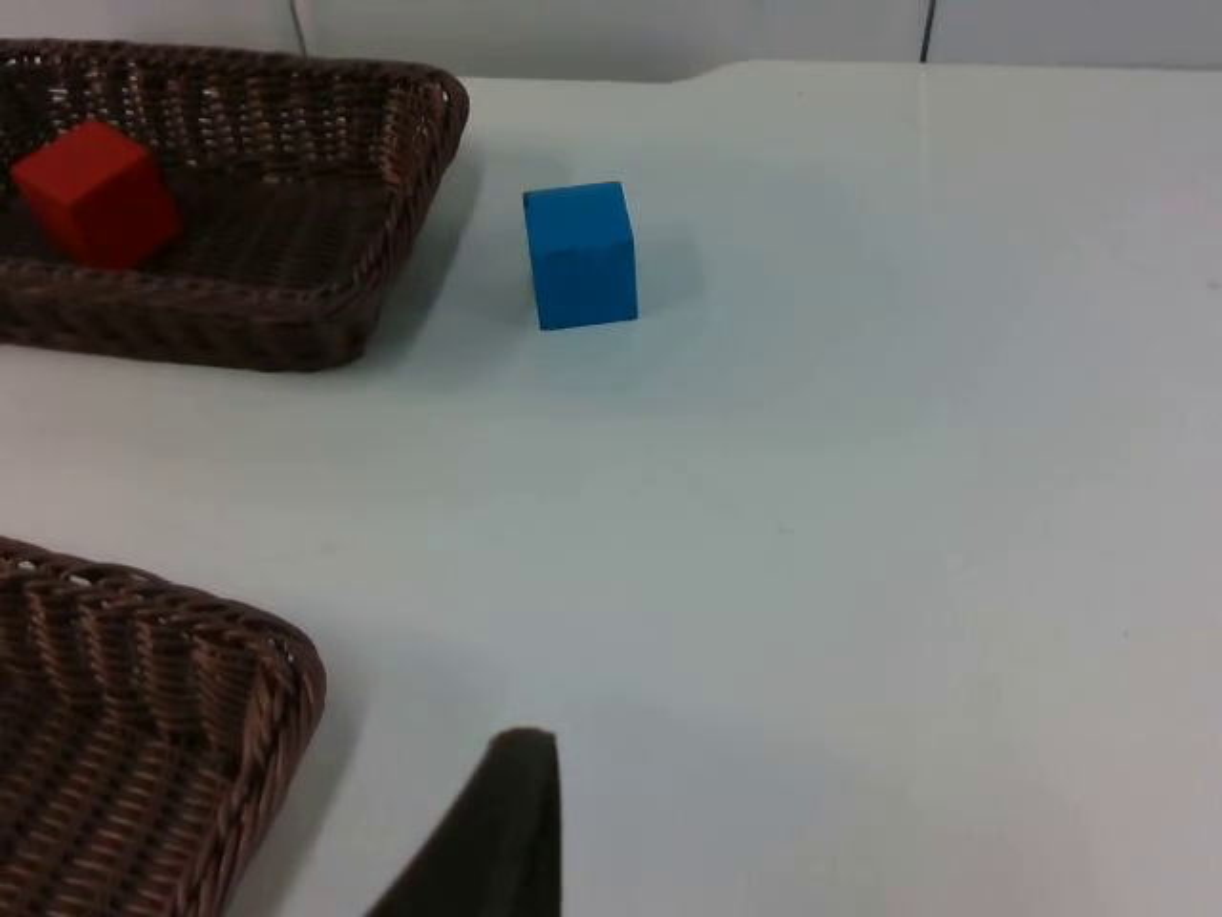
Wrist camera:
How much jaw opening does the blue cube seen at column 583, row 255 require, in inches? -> 2.0 inches
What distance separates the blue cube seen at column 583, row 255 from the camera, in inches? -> 21.6 inches
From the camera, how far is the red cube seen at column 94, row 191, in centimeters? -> 56.1 centimeters
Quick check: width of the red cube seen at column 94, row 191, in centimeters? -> 6.7 centimeters
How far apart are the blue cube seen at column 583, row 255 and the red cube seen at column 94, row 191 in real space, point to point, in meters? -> 0.236 meters
